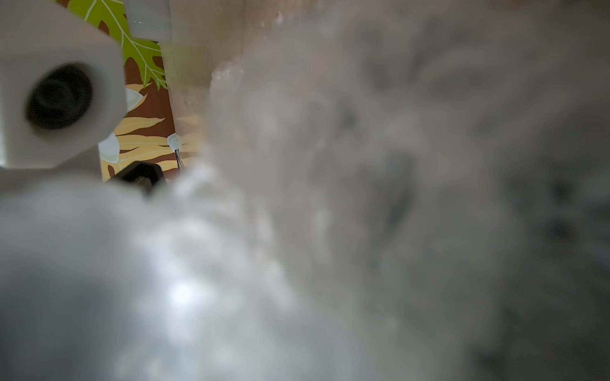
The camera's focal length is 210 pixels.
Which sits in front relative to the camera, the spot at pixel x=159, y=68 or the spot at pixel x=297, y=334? spot at pixel x=297, y=334
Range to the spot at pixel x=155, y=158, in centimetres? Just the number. 55.0
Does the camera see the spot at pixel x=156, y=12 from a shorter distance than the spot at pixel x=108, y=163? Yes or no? Yes.
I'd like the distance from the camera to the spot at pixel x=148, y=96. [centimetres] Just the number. 48.8
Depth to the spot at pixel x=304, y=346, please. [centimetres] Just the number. 6.6
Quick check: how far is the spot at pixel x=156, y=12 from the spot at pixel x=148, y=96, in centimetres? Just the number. 27.9
